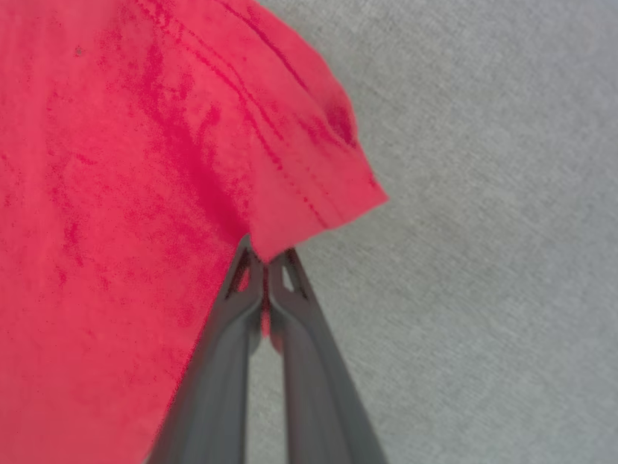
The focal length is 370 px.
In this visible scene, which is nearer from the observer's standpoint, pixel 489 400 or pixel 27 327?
pixel 27 327

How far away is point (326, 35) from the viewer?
0.145 m

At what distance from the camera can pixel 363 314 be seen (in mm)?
169

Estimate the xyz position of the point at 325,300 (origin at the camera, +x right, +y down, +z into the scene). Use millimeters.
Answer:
(7, 29, 163)

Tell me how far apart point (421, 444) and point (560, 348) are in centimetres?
8.5

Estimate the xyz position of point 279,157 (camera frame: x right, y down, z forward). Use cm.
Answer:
(-1.2, -2.9, 14.3)

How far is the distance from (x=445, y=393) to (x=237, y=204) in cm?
13.7

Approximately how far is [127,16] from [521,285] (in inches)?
8.20

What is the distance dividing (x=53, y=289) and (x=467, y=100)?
0.193m

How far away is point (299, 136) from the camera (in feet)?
0.475

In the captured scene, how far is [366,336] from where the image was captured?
172 mm

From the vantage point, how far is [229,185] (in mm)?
143

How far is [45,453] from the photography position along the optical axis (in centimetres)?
15.0

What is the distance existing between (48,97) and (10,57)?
0.065ft

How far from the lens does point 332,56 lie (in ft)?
0.482

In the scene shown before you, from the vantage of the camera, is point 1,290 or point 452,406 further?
point 452,406

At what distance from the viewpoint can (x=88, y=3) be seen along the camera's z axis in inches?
4.89

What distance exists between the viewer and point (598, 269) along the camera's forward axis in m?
0.198

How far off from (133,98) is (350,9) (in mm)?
94

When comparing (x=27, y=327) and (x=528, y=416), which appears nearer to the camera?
(x=27, y=327)

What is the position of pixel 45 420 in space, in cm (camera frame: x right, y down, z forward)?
(-11.5, 8.3, 14.7)
